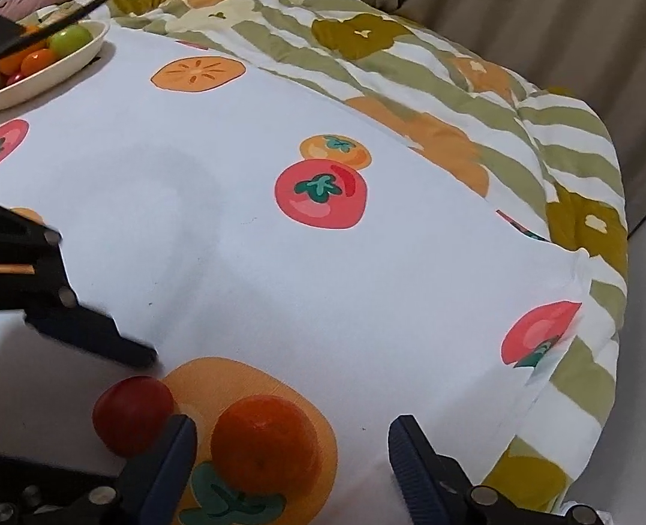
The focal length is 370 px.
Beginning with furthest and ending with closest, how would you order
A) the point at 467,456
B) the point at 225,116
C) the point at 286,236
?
the point at 225,116 → the point at 286,236 → the point at 467,456

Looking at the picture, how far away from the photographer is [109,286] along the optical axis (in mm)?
165

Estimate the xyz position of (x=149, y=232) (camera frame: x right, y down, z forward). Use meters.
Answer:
(-0.095, -0.019, 0.188)

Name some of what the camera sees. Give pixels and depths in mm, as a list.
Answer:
- orange [264, 444]: 110 mm

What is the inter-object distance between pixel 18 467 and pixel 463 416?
16.7 cm

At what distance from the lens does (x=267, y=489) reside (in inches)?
4.28

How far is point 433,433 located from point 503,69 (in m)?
1.109

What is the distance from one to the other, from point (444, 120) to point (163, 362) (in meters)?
0.640

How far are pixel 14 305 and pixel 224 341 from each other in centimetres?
9.4

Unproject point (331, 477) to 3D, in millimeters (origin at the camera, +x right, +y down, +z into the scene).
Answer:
(5, 88, 132)

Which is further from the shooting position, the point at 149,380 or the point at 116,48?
the point at 116,48

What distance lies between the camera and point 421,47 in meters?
0.708

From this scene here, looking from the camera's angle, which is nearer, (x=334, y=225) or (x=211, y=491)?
(x=211, y=491)

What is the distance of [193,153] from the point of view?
9.05 inches

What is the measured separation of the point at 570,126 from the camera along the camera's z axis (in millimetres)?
694

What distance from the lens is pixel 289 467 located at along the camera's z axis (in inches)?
4.28

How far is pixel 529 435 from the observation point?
1.041 ft

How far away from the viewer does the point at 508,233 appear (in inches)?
9.34
